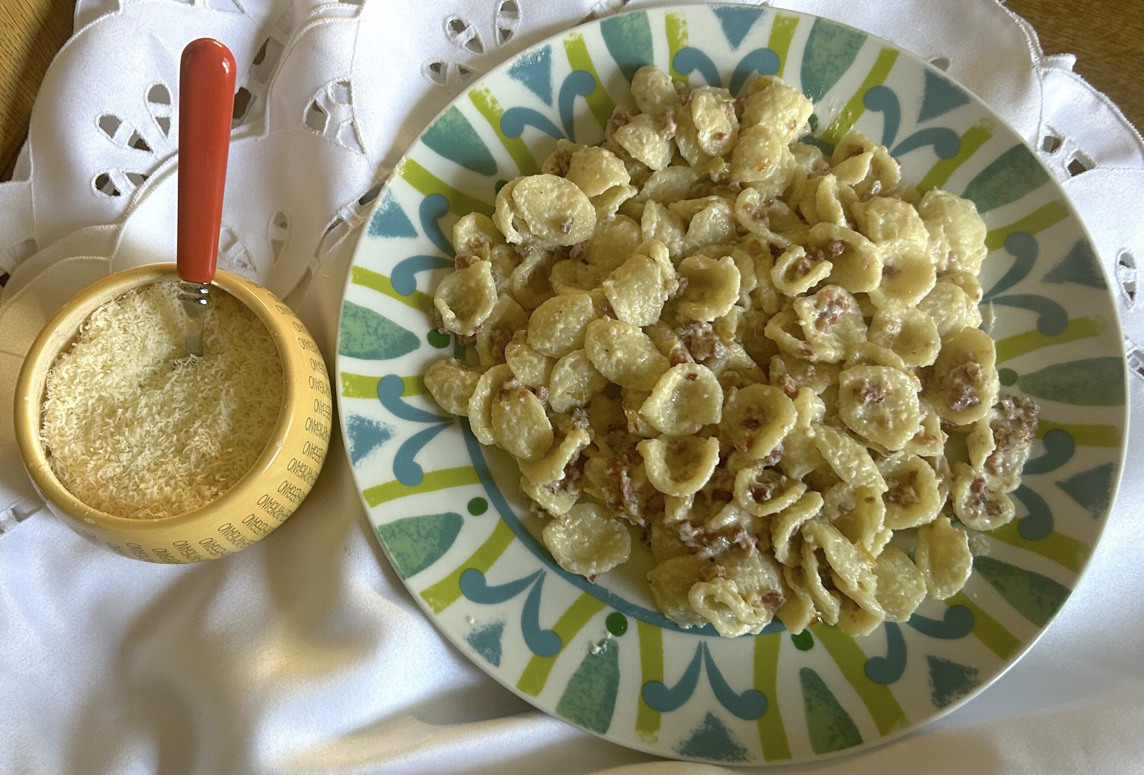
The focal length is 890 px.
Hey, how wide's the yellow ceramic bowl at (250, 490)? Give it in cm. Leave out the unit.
10.1
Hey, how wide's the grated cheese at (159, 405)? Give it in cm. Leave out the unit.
8.3
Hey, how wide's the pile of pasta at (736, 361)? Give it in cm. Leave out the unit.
20.6
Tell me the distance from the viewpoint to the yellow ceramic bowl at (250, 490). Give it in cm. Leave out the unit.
27.9
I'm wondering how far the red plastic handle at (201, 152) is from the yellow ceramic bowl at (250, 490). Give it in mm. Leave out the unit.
104
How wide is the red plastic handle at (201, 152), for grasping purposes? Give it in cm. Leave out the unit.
1.4
